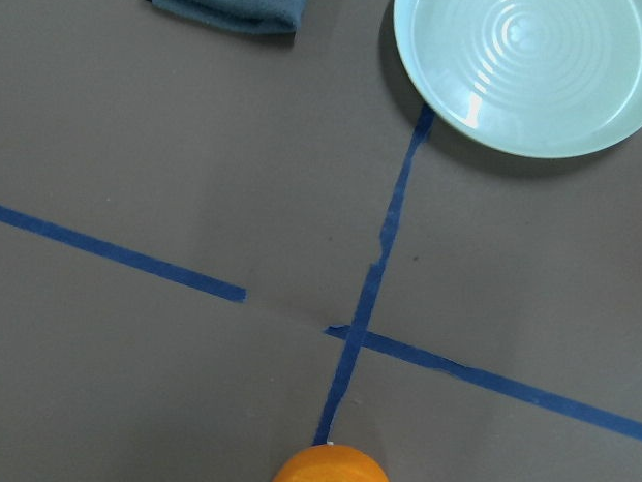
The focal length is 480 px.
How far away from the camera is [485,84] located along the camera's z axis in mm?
311

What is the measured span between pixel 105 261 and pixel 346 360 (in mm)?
163

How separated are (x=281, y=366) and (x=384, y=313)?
2.76 inches

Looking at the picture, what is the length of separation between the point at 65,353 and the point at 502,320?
0.882 ft

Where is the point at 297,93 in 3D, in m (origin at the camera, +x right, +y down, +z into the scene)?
(-0.016, -0.097, 0.315)

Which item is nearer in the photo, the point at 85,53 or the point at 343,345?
the point at 343,345

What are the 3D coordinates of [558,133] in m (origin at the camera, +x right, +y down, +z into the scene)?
(0.150, -0.068, 0.303)

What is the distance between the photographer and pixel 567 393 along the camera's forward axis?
287 mm

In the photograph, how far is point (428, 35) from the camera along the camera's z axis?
31.5cm

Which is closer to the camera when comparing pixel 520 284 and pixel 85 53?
pixel 520 284

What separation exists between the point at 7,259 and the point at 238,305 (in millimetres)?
150

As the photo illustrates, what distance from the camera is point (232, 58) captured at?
1.048 ft

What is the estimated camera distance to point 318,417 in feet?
0.938

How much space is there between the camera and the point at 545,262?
0.978 ft

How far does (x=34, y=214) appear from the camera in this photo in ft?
1.001

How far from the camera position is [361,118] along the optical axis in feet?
1.026

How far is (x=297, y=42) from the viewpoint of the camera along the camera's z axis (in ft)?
1.052

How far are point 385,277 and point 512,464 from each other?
132 mm

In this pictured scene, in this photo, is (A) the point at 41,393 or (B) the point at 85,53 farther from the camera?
(B) the point at 85,53

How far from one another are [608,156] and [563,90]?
51 mm

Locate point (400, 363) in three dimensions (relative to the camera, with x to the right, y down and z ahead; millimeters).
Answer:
(48, 74, 290)
